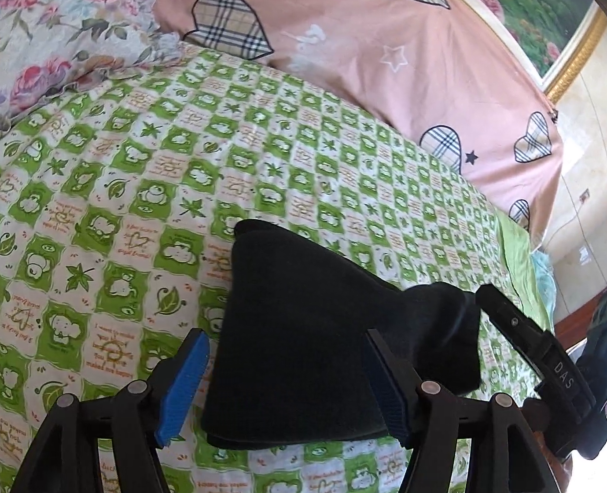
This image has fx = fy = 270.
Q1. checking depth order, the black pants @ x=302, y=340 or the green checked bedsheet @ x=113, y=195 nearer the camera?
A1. black pants

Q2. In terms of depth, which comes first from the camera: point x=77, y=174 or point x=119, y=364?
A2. point x=119, y=364

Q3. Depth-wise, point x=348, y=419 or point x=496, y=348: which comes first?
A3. point x=348, y=419

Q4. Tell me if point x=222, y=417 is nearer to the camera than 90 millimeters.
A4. no

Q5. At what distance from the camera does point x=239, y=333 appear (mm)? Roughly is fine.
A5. 148

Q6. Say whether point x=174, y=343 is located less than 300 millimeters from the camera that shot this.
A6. yes

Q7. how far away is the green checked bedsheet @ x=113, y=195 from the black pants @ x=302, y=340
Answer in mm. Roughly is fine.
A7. 209

